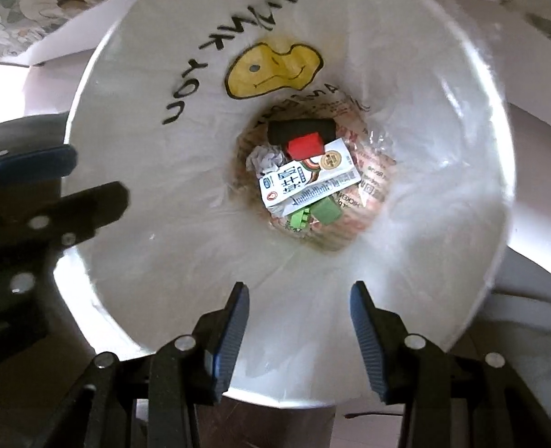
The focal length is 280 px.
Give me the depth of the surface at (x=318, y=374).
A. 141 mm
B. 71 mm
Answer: A
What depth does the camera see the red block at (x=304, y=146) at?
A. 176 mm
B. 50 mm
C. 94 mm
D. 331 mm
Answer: D
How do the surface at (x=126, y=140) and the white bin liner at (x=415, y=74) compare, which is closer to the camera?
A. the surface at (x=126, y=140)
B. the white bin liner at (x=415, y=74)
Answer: B
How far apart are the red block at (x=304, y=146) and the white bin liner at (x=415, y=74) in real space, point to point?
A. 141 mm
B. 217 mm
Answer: B
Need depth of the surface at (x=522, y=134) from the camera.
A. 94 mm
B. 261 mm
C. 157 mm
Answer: B
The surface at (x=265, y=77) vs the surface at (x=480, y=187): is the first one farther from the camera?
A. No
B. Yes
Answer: B
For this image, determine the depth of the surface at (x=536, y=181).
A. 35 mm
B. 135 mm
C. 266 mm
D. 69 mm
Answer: C
